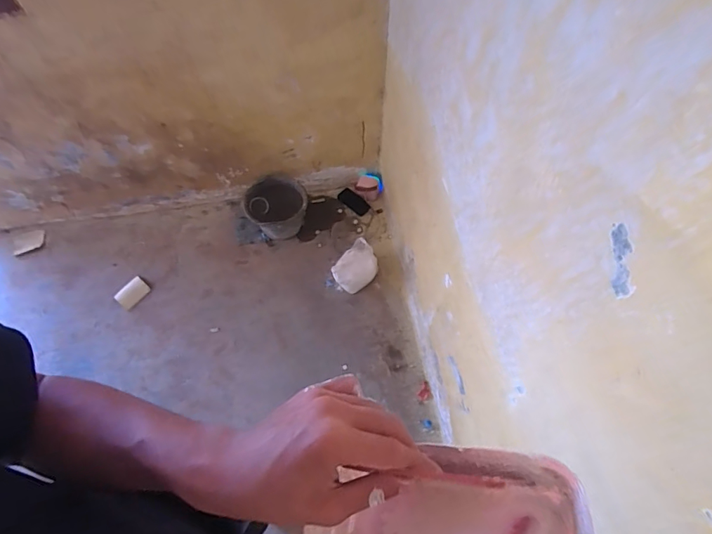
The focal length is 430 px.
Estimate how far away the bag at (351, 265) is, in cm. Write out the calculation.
Opposite edges: (373, 249), (338, 286)
Real span: about 20.1 cm
Apparent span = sqrt((373 - 338)^2 + (286 - 249)^2) = 51 px
Depth = focal length * real span / apparent span = 430 * 20.1 / 51 = 169.5 cm
